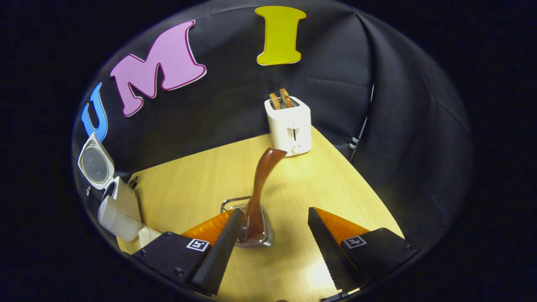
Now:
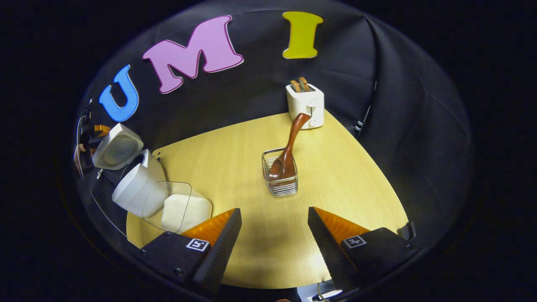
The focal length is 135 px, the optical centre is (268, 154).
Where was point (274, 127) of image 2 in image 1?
[251, 153]
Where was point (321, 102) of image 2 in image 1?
[306, 120]
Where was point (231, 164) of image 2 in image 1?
[199, 202]
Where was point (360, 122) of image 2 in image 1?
[354, 139]
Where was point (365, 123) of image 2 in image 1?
[361, 139]
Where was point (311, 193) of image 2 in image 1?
[293, 246]
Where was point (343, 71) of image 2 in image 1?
[333, 78]
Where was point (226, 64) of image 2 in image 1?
[187, 78]
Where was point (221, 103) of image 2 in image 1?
[188, 126]
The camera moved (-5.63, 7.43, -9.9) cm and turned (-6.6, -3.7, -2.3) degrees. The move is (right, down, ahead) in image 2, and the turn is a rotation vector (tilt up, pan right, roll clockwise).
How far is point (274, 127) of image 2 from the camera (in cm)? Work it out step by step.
Match in image 1: (251, 153)
Lens distortion: small
Without the rotation = (251, 153) rotated by (6.6, 3.7, 2.3) degrees = (260, 137)
Shift in x = 260 - 274 = -14 px
Pixels from centre = 260 - 268 = -8 px
Depth = (focal length · move right - pixels from centre · move ahead) / shift = (135 · (-5.63) - (-8) · (-9.9)) / (-14) = (-760.05 - 79.2) / (-14) = -839.25 / (-14) = 59.9 cm
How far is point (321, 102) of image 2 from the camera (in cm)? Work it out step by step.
Match in image 1: (306, 120)
Lens distortion: too large to triangulate
Depth ≈ 43.9 cm
